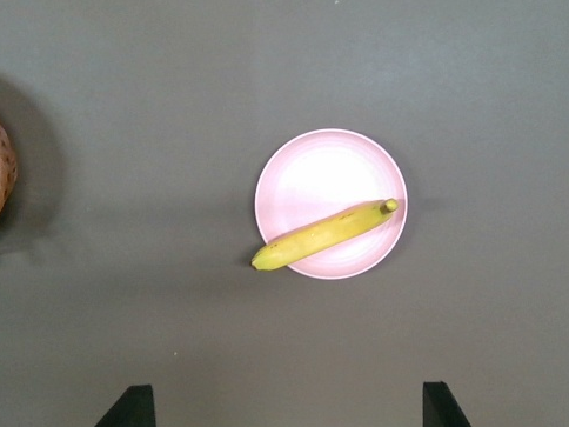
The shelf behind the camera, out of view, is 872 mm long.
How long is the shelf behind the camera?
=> 872 mm
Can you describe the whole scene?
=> A view from above shows a plain grey surface with a round pink plate near the middle and a yellow banana lying across it. Part of a brown, woven-looking object shows at the left edge. Two dark gripper tips poke in along the bottom.
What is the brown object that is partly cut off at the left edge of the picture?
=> Something brown and woven-looking, perhaps a basket
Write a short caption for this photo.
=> A yellow banana rests across a pink plate on a plain grey surface.
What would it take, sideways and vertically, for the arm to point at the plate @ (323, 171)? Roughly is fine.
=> Right: 21 millimeters and up: 80 millimeters
